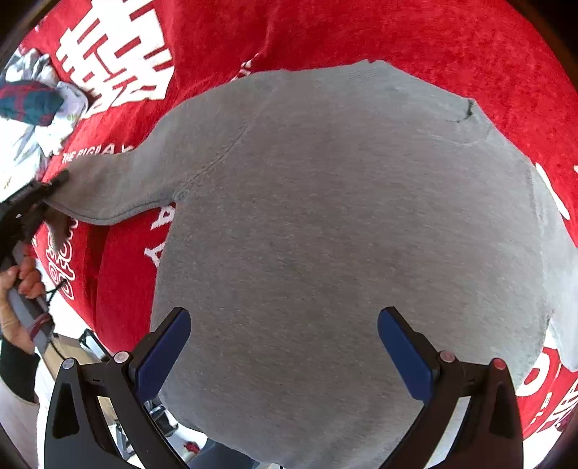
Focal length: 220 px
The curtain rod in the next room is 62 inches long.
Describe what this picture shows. A grey long-sleeved top is spread out on a red cloth with white markings, with dark gripper fingers at the bottom and a hand holding a black device at the left.
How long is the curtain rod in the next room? The curtain rod is 62 inches long.
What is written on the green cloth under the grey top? The cloth is red, not green.
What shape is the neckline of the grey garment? Round
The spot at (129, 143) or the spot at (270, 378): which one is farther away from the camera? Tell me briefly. The spot at (129, 143), I'd say.
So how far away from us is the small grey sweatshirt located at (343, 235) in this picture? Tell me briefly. 0.161 m, roughly.
